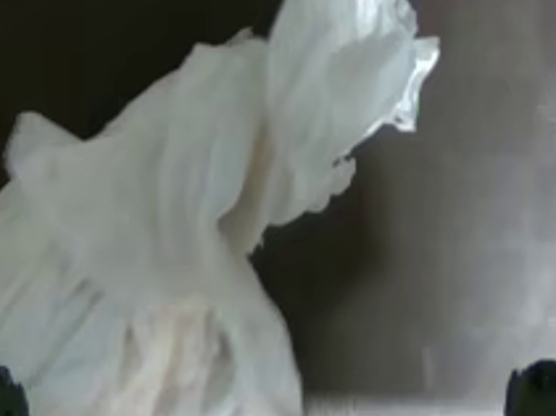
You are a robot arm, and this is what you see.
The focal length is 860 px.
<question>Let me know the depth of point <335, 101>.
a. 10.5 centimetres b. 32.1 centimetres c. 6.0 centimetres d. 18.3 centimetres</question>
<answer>a. 10.5 centimetres</answer>
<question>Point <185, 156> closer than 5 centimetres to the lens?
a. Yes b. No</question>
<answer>b. No</answer>
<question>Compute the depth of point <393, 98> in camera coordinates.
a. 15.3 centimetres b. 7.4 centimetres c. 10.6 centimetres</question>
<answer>c. 10.6 centimetres</answer>
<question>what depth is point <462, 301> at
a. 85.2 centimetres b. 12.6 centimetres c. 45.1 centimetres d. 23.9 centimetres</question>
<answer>b. 12.6 centimetres</answer>
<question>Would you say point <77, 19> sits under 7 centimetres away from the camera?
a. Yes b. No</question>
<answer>b. No</answer>
